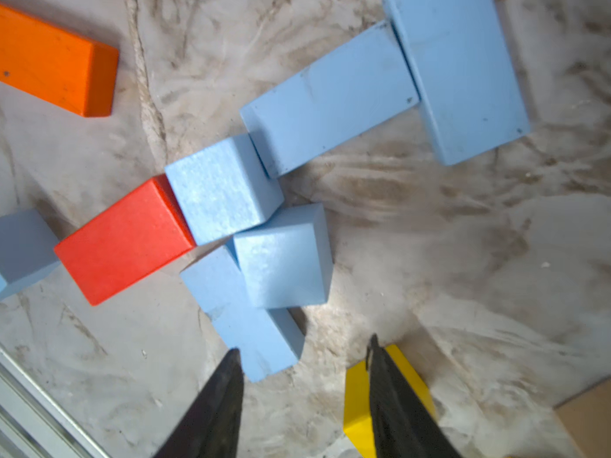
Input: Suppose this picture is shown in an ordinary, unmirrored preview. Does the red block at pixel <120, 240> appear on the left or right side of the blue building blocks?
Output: Left.
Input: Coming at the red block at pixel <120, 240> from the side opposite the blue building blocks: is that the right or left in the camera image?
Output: Left.
